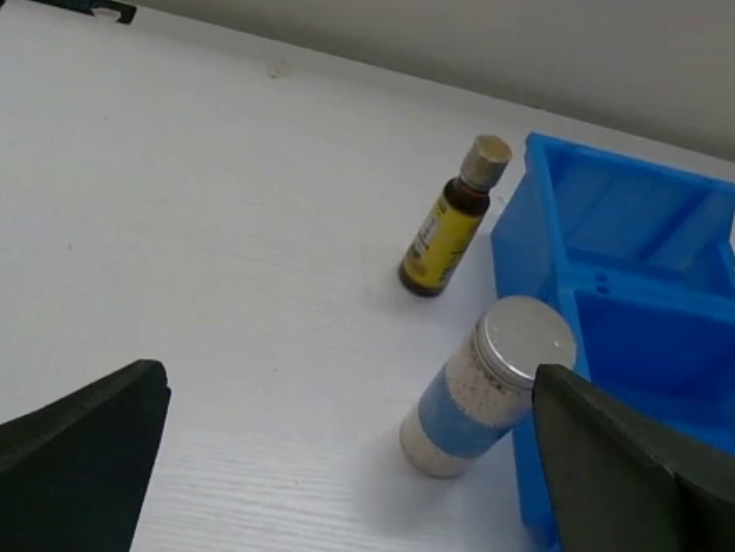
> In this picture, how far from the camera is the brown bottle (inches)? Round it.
Around 20 inches
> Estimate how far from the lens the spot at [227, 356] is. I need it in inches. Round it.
Around 19 inches
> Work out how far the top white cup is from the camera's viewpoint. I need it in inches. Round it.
No top white cup in this image
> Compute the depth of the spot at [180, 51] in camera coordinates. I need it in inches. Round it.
Around 26 inches
